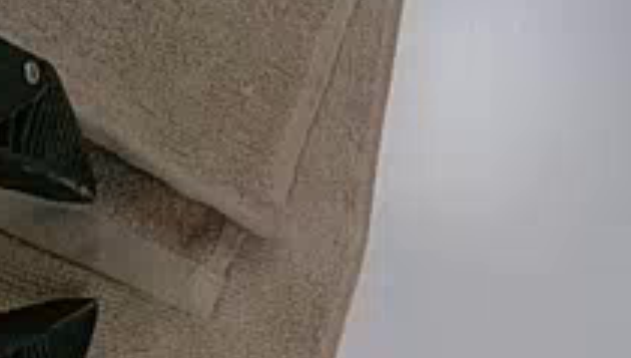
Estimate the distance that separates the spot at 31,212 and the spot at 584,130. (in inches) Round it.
11 inches
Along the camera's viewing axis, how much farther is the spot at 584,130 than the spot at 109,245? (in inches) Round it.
5 inches
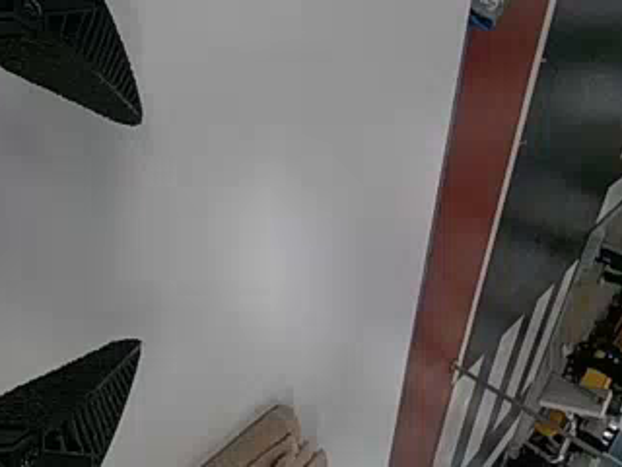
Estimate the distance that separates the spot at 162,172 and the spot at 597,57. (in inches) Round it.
160 inches
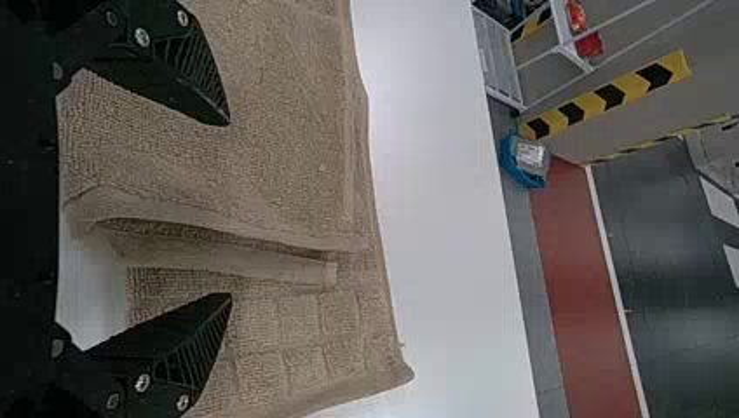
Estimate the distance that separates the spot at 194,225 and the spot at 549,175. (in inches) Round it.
96 inches
